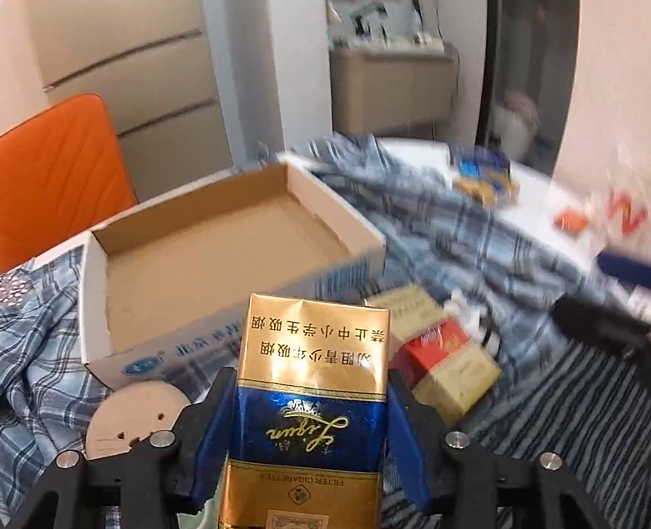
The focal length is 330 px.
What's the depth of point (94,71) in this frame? about 66.4cm
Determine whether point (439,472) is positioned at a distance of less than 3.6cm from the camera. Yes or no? no
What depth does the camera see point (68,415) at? about 16.6cm
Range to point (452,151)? about 46.8cm
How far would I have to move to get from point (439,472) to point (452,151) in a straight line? about 48.9cm
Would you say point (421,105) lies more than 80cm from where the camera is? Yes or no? yes
